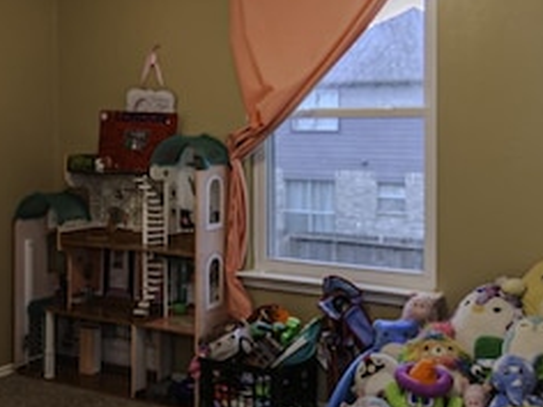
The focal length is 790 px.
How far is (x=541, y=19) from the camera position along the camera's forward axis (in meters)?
2.99

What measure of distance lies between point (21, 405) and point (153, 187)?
3.74ft

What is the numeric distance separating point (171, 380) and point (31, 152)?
4.51 feet

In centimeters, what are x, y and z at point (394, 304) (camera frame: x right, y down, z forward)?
(51, 42, 337)

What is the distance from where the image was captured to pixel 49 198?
3.89 metres

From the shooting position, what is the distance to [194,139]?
356 cm

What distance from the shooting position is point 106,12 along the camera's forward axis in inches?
156

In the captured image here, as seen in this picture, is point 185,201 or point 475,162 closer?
point 475,162

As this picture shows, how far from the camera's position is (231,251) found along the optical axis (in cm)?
368

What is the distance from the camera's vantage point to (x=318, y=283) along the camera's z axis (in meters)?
3.54

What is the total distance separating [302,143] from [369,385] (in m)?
1.26

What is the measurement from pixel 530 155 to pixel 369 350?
0.97 m

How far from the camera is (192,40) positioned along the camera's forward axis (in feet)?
12.3

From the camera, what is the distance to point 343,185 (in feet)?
11.6

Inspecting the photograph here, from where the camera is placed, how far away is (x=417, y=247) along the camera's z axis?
3377 millimetres

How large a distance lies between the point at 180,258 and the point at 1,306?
0.98 metres

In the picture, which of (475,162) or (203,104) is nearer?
(475,162)

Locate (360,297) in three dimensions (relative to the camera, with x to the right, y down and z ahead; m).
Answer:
(0.37, 0.39, 3.37)

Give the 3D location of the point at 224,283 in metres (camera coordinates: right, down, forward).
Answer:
(-0.23, 0.37, 3.71)

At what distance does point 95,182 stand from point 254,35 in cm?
118
